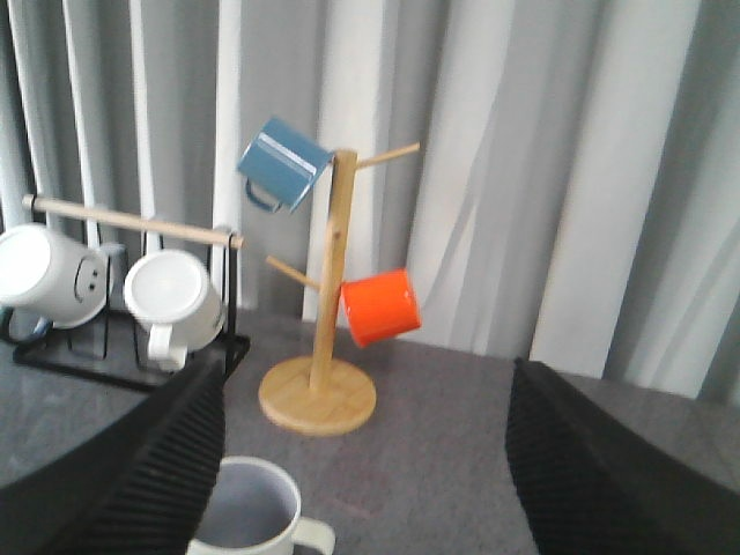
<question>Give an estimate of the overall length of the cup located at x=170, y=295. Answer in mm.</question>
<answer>106 millimetres</answer>
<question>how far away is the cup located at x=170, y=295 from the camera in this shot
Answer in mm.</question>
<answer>539 millimetres</answer>
